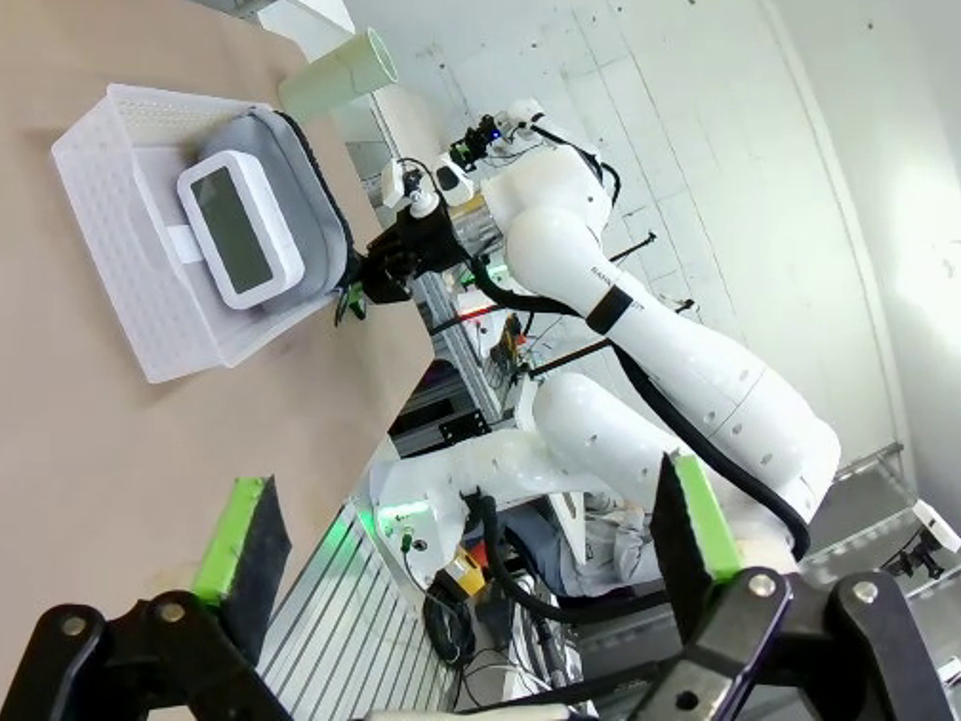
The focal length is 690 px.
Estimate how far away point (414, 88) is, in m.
3.546
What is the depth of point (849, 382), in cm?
325.2
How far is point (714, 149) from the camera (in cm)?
323.2
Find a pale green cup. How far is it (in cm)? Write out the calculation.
Pixel: (359, 67)
Opposite edges: (322, 55), (346, 103)
Span in pixels = √((346 - 322)² + (103 - 55)²) = 54 px
Physical span ≈ 7.7 cm
Depth = focal length × physical span / span in pixels = 690 × 7.7 / 54 = 98.4 cm
